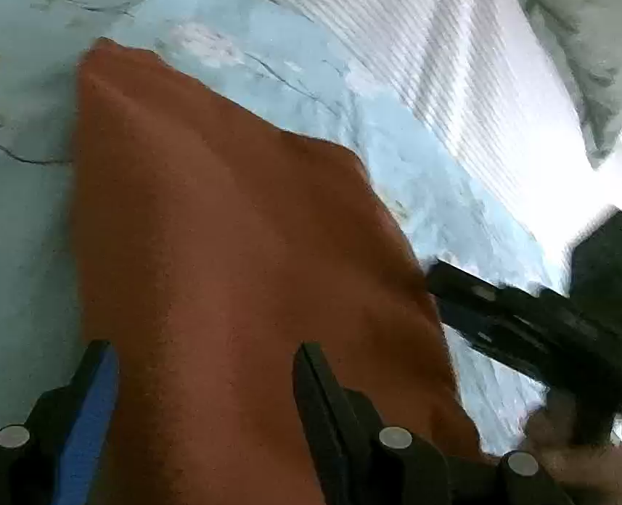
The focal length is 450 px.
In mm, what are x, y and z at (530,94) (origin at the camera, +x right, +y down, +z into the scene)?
(367, -240, 629)

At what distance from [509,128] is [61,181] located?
26.48 inches

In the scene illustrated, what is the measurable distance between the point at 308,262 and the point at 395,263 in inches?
2.68

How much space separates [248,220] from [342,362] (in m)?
0.083

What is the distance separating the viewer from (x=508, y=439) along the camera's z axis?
367 millimetres

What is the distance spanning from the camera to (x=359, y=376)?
0.219 metres

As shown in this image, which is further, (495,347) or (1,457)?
(495,347)

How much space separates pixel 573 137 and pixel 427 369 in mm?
702

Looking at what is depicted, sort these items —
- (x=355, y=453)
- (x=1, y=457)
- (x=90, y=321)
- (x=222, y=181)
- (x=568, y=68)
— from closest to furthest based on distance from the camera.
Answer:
(x=1, y=457) → (x=355, y=453) → (x=90, y=321) → (x=222, y=181) → (x=568, y=68)

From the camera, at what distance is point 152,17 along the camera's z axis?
12.32 inches

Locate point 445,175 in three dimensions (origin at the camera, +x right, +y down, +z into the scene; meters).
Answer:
(0.194, -0.105, 0.610)

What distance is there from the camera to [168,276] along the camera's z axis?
15.7 centimetres

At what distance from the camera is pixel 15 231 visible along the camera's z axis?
0.523ft

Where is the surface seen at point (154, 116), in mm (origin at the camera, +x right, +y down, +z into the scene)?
(-75, -67, 204)

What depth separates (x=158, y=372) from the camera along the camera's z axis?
0.136 m

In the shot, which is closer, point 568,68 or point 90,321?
point 90,321

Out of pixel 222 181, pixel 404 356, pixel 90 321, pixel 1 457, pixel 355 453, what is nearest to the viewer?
pixel 1 457

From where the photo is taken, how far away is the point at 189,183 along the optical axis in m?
0.190

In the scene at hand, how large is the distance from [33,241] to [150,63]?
131 millimetres

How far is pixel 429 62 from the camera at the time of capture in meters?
0.557

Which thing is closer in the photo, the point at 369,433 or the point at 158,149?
the point at 369,433

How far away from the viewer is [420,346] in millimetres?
255

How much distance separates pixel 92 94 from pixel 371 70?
445 mm
